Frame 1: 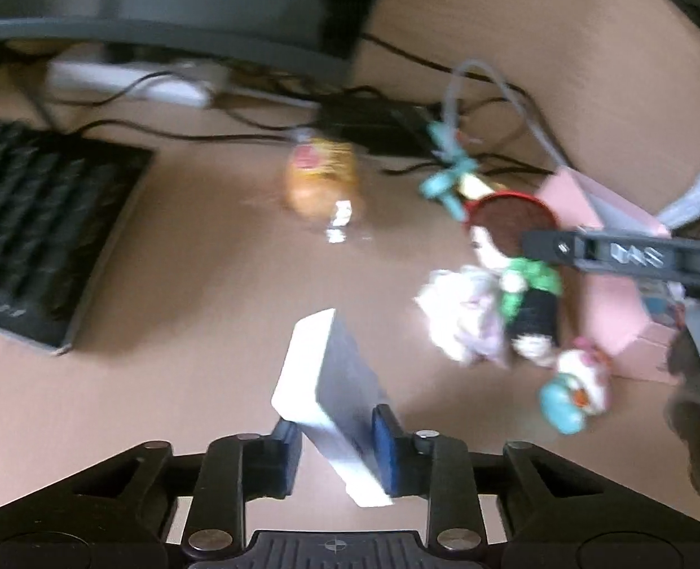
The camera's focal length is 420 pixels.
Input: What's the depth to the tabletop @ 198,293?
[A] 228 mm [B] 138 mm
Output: A
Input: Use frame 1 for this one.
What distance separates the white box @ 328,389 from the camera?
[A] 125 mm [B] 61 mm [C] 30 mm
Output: A
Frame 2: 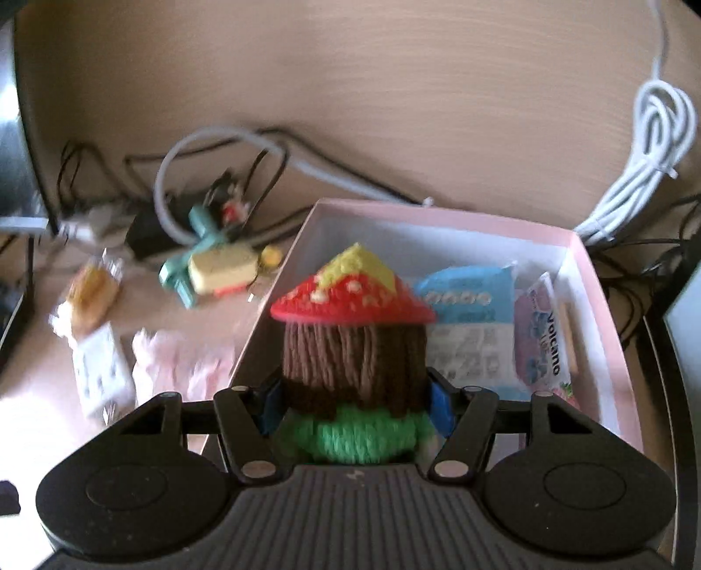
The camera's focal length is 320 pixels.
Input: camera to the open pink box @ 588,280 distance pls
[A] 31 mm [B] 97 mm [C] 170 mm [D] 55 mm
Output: C
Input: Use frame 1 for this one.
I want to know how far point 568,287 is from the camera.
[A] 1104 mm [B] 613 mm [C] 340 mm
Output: C
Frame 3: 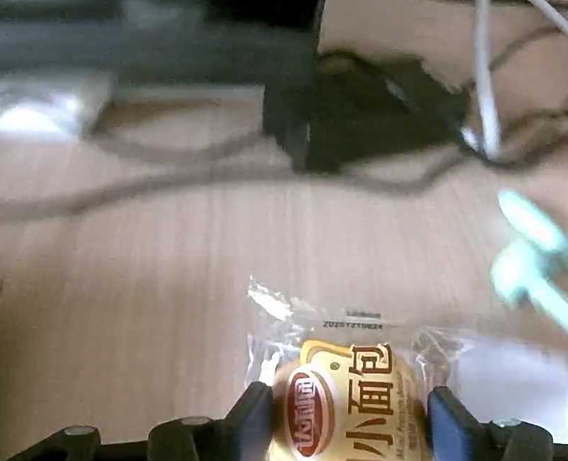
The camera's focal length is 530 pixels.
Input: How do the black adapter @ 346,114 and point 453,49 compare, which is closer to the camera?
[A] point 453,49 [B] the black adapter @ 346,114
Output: B
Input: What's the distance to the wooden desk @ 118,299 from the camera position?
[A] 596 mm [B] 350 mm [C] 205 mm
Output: C
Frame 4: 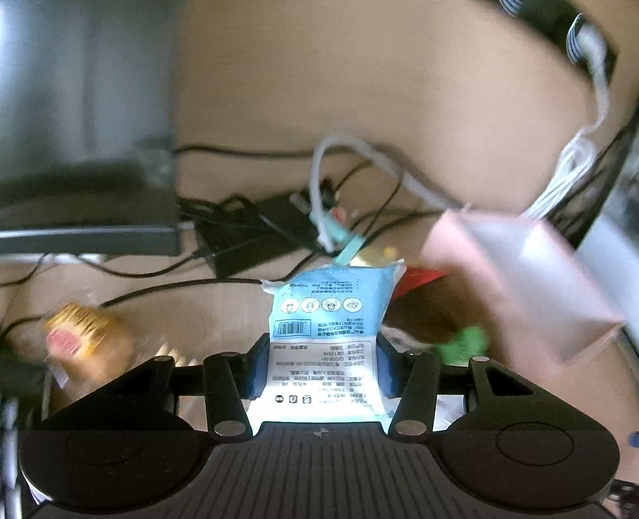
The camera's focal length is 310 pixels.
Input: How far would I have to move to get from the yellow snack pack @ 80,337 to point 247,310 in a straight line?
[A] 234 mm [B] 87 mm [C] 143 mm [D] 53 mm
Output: C
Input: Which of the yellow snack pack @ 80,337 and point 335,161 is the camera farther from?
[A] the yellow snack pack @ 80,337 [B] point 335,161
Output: B
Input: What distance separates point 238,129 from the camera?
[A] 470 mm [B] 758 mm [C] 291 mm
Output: C
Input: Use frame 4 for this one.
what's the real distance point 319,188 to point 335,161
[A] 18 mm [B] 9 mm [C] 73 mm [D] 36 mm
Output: D
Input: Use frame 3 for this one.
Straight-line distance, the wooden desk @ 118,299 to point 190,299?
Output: 29 mm.
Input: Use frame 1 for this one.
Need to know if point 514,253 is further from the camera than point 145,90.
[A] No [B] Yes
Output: A
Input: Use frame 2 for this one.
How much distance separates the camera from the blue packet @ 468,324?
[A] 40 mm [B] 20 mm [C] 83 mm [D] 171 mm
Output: D
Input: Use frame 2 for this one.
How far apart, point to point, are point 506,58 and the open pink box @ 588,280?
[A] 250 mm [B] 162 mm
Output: B
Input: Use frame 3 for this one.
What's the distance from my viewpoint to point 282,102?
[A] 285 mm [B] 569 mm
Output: A
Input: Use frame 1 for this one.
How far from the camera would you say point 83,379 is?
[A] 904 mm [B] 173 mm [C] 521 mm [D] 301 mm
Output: B
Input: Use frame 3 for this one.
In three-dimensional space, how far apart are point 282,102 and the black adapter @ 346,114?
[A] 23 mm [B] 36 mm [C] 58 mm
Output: B
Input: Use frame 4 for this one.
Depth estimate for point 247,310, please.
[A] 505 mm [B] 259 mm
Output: B
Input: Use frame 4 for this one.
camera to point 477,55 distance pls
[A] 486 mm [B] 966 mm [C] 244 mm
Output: C
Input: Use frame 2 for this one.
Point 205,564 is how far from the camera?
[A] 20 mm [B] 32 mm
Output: B
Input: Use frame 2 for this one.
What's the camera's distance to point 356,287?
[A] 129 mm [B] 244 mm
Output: A
